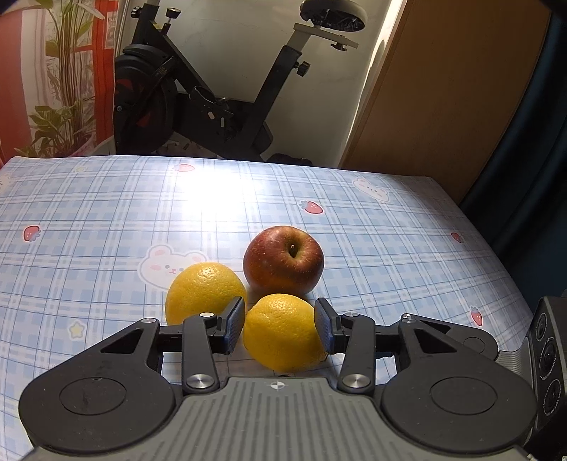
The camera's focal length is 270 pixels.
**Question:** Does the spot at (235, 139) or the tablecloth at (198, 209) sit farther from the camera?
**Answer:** The spot at (235, 139)

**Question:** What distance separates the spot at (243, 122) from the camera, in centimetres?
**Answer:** Approx. 87.5cm

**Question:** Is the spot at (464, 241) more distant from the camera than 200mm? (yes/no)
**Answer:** Yes

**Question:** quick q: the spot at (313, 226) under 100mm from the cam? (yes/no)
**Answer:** No

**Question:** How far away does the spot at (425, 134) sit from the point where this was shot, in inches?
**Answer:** Approx. 18.6in

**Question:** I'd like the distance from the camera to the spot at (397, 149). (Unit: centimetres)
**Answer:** Approx. 51.4cm

